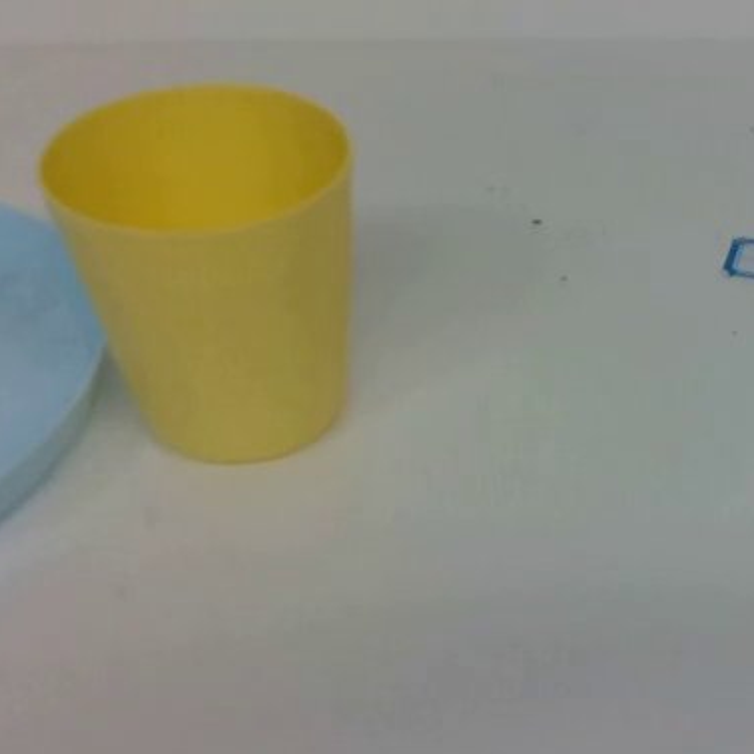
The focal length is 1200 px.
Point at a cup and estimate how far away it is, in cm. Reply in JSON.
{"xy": [212, 270], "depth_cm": 29.3}
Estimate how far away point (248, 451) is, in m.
0.335
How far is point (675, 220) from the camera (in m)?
0.434
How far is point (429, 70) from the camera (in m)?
0.514
